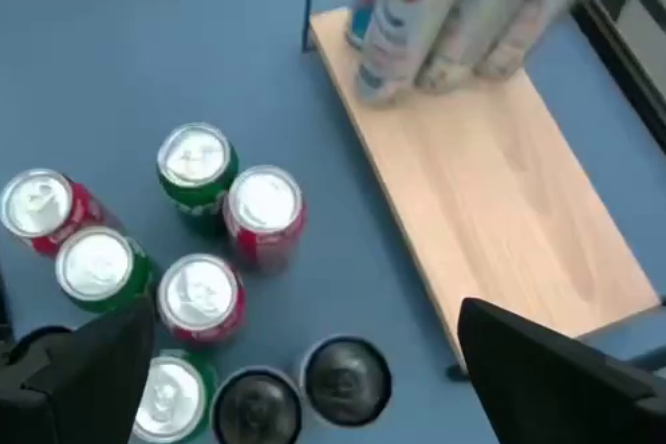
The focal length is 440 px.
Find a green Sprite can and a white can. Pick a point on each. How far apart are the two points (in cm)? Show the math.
Green Sprite can: at (173, 417), depth ≈ 28.3 cm
White can: at (408, 20), depth ≈ 32.8 cm
Gap in the image plane ≈ 32.8 cm
Depth gap = 32.8 − 28.3 = 4.5 cm
Straight-line distance = √(gap in the image plane² + depth gap²) = √(32.8² + 4.5²) = 33.1 cm
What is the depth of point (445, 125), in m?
0.441
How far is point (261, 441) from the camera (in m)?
0.252
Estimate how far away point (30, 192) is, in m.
0.327
